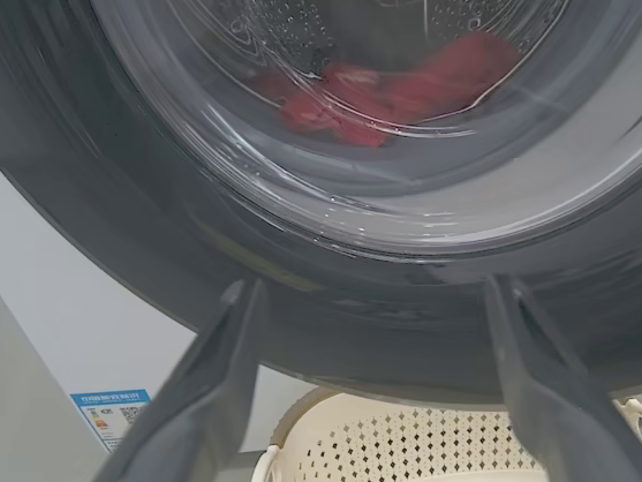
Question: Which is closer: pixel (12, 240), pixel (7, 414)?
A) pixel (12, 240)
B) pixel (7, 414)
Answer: A) pixel (12, 240)

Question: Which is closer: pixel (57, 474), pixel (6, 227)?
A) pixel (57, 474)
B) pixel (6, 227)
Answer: B) pixel (6, 227)

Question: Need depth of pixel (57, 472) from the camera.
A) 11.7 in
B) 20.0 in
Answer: B) 20.0 in

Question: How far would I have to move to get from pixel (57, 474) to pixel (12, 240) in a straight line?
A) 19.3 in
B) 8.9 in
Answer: B) 8.9 in

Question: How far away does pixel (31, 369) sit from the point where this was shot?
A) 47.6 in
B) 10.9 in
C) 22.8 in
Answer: C) 22.8 in

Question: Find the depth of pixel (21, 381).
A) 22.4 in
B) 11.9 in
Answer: A) 22.4 in

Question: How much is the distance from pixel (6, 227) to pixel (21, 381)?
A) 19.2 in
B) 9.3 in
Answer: B) 9.3 in

